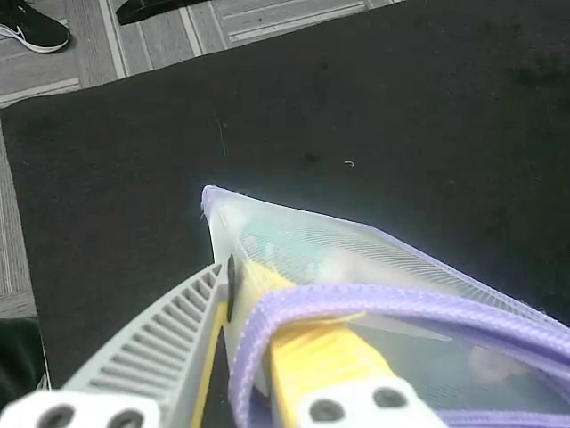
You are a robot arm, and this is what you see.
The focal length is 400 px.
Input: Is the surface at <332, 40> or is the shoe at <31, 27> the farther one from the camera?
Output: the shoe at <31, 27>
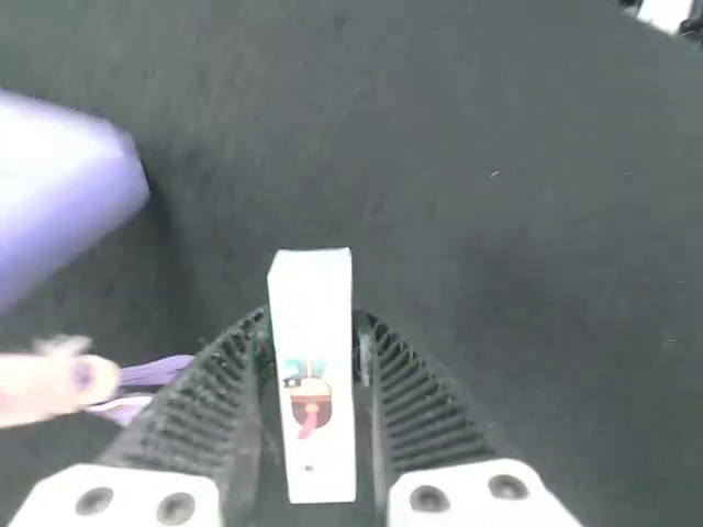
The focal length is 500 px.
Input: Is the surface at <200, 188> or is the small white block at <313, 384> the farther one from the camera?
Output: the surface at <200, 188>
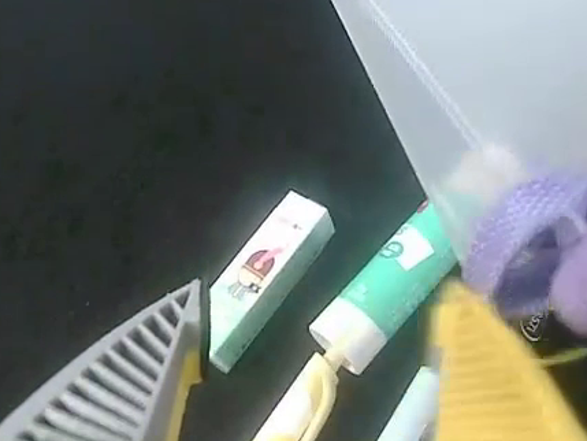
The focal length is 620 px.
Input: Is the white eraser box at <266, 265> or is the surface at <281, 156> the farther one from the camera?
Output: the surface at <281, 156>
